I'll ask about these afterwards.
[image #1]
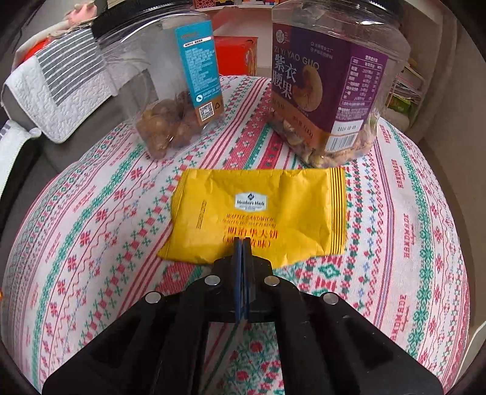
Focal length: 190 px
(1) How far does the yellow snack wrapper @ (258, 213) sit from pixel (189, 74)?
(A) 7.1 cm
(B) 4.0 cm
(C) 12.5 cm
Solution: (C) 12.5 cm
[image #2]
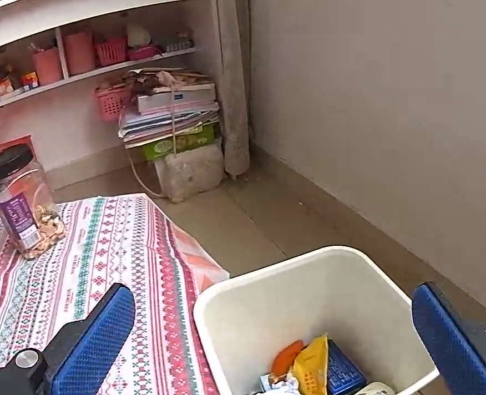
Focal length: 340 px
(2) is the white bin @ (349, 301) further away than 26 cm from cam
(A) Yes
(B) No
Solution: (A) Yes
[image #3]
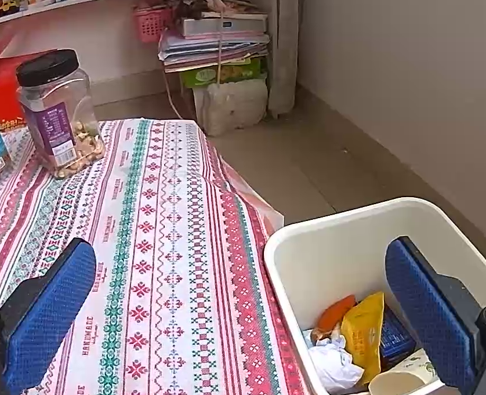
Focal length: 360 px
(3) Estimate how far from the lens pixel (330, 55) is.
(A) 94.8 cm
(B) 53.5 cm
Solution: (A) 94.8 cm
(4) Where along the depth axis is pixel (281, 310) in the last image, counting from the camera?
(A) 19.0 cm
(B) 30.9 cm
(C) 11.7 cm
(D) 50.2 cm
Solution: (B) 30.9 cm
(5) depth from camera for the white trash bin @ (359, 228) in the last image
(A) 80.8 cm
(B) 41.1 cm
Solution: (B) 41.1 cm
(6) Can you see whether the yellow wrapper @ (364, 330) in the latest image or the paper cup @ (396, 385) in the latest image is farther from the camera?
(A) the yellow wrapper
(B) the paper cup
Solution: (A) the yellow wrapper
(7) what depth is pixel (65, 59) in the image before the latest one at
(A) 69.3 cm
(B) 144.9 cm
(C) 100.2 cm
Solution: (C) 100.2 cm
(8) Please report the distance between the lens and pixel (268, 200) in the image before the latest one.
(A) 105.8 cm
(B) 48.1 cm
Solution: (A) 105.8 cm
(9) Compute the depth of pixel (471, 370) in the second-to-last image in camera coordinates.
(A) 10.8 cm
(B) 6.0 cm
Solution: (B) 6.0 cm
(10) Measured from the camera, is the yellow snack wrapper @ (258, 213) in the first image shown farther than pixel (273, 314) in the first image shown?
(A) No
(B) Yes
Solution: (B) Yes
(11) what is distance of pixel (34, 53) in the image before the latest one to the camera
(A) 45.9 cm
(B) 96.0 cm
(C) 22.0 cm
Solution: (B) 96.0 cm
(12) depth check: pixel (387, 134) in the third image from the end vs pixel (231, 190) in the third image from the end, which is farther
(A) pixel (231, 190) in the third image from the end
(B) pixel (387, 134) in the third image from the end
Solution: (B) pixel (387, 134) in the third image from the end
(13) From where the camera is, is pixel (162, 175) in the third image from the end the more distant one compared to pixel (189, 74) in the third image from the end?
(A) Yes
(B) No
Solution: (A) Yes
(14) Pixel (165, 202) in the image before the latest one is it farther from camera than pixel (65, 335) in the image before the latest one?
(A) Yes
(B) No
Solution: (A) Yes
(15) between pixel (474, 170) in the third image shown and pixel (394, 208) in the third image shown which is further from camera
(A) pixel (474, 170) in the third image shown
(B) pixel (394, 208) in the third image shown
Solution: (A) pixel (474, 170) in the third image shown
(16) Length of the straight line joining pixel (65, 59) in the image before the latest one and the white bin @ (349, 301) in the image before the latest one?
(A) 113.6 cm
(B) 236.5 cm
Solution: (A) 113.6 cm
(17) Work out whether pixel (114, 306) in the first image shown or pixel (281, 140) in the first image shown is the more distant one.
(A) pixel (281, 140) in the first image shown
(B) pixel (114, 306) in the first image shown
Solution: (A) pixel (281, 140) in the first image shown
